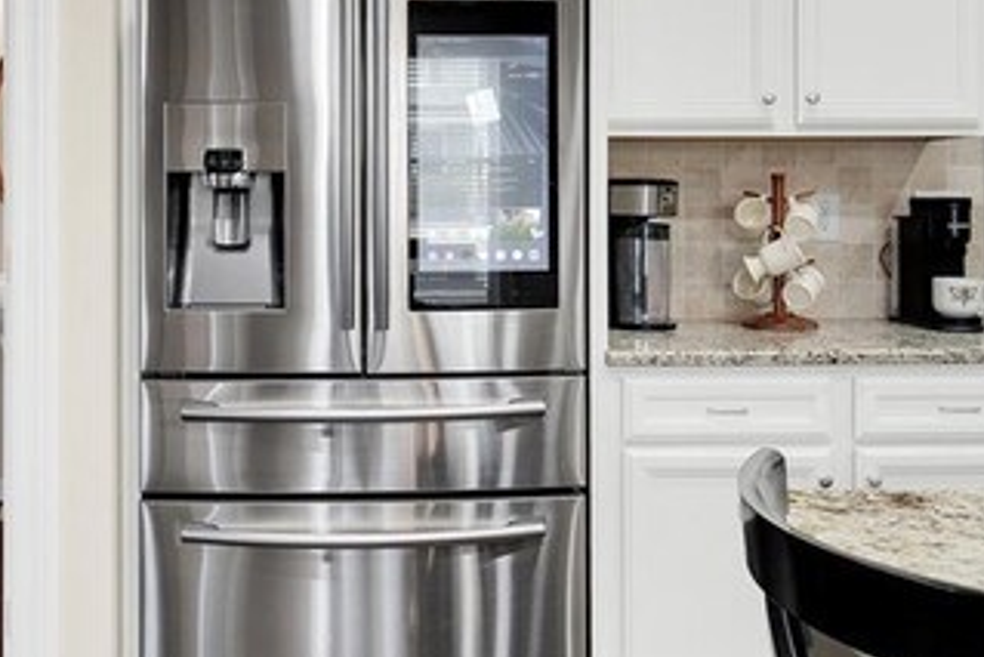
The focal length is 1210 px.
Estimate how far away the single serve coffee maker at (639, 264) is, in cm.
303.1
